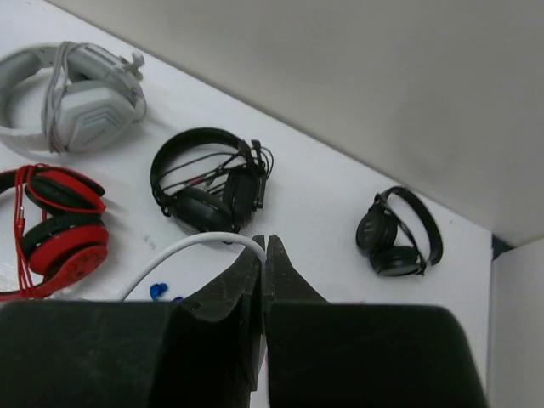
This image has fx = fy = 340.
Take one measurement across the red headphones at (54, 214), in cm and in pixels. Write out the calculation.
Actual span ≈ 14.6 cm
Edges: (54, 167), (54, 291)
Span in the image = 291 - 167 = 124 px
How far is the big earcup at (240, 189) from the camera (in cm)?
48.5
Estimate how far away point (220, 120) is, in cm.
58.8
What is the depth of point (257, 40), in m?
0.50
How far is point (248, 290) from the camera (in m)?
0.09
